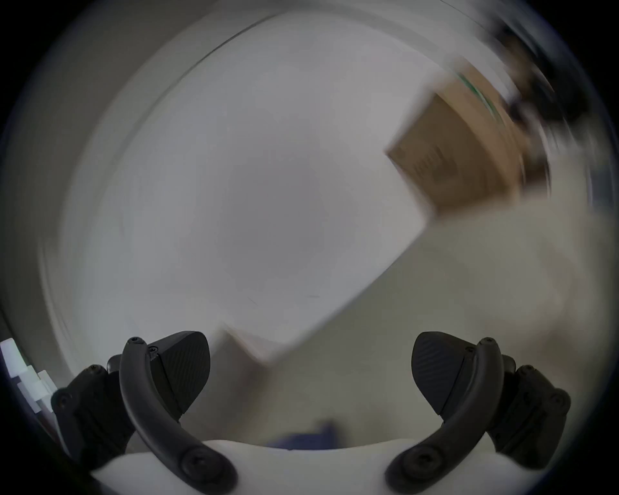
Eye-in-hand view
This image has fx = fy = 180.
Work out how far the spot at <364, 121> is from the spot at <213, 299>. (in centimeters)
154.0cm.

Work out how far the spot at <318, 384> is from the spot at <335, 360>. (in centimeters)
11.8cm.

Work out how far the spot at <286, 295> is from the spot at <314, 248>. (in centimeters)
32.4cm.

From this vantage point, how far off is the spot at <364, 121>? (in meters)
0.975m.

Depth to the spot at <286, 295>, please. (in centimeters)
106.9cm.

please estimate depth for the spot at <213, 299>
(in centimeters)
109.4cm.

